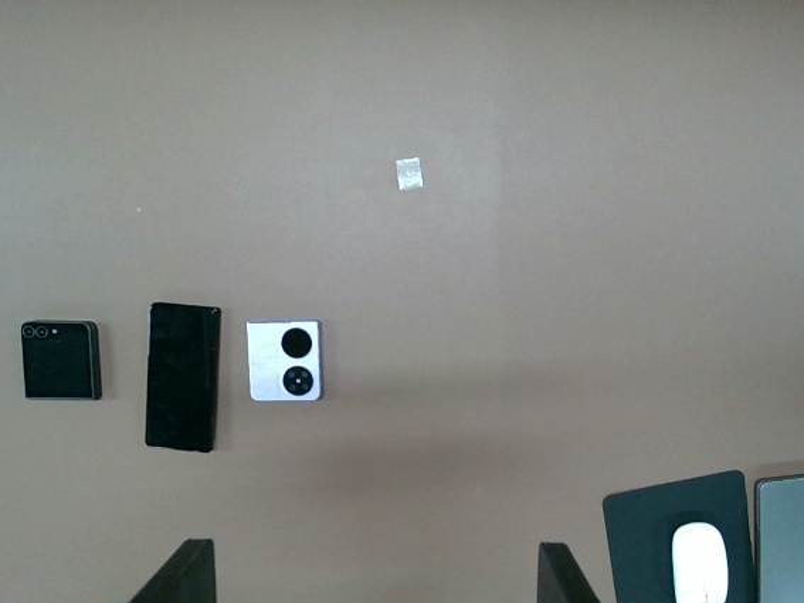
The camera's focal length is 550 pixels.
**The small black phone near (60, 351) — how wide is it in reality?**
Around 78 millimeters

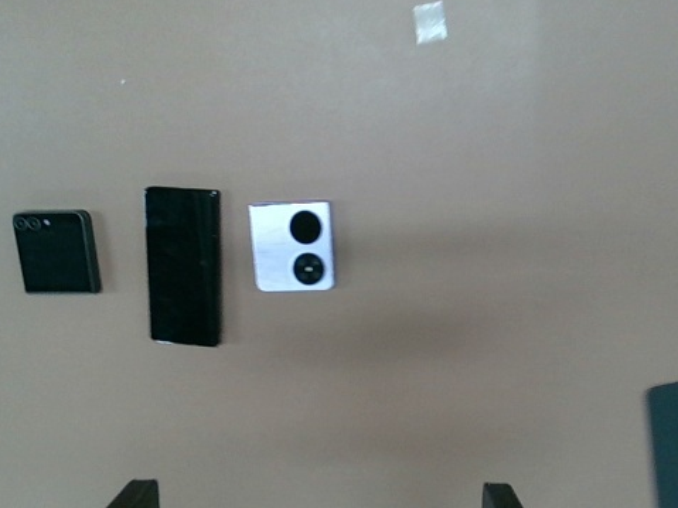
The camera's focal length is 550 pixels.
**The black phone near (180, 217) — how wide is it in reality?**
Around 73 millimeters

